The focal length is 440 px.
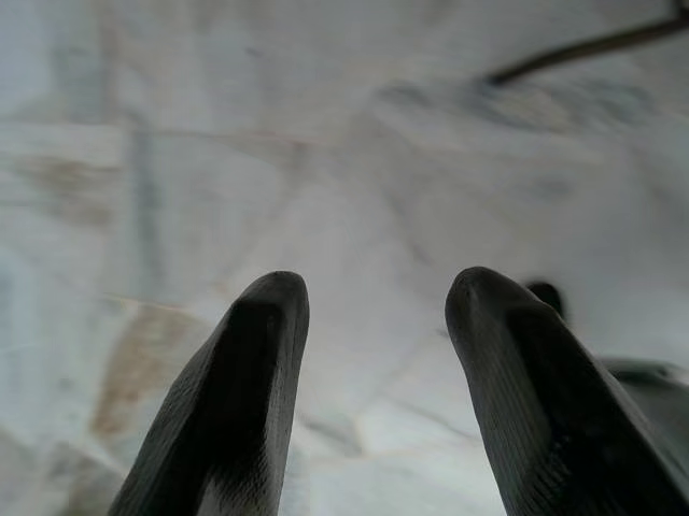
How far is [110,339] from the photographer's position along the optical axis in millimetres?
849

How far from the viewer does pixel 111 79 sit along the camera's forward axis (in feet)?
2.87

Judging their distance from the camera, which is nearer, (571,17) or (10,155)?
(571,17)

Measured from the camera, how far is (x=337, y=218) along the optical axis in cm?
78.4

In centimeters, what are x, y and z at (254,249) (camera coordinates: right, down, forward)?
(-17.3, -1.4, 80.2)

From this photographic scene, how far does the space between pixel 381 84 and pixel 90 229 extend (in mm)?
637

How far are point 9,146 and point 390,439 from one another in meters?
0.98

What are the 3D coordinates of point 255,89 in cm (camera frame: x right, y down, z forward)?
(-17.5, -31.5, 81.6)

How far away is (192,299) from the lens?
821mm

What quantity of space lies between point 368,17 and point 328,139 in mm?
240

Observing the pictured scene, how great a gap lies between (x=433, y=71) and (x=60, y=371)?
93.0 centimetres

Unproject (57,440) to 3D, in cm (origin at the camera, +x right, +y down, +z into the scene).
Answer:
(-58.0, 36.4, 86.3)

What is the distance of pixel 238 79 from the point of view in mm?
821

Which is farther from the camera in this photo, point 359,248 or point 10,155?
point 10,155

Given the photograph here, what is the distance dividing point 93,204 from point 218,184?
27.5 cm

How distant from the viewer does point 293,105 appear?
0.81 meters

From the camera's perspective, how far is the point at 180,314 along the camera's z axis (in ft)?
2.70

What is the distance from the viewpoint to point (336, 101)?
798 mm

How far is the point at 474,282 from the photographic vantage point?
92mm

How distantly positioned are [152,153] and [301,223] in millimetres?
333
